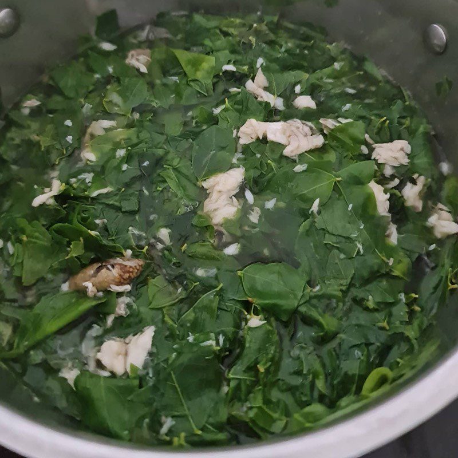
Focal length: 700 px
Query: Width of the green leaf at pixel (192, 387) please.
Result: 21 millimeters or so.
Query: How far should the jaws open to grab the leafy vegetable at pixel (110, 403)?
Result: 25 millimeters or so.
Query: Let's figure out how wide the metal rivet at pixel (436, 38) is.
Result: About 12 millimeters.
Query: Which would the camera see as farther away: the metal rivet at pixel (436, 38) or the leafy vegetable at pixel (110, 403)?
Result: The metal rivet is deeper.
